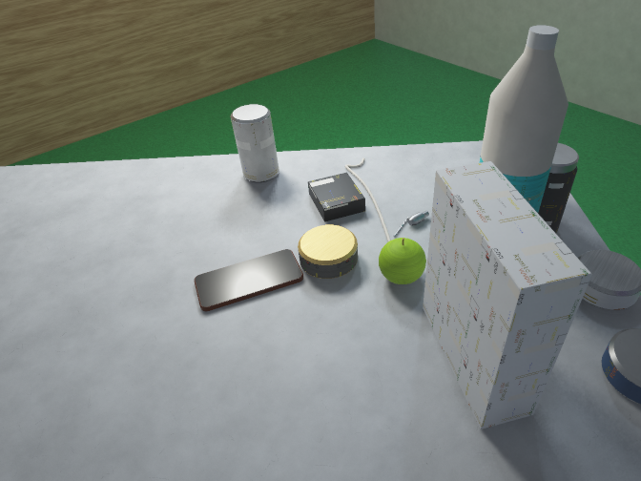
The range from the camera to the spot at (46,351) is 0.615 meters.
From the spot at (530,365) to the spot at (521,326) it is 0.069 meters.
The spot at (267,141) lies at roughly 0.819 meters from the camera.
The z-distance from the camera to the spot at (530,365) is 0.421 meters.
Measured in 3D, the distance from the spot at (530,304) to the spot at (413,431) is 0.209 meters.
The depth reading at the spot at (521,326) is 0.377 meters.
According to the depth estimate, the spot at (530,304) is 0.360 meters from the camera.
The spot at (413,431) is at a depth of 0.490 meters.
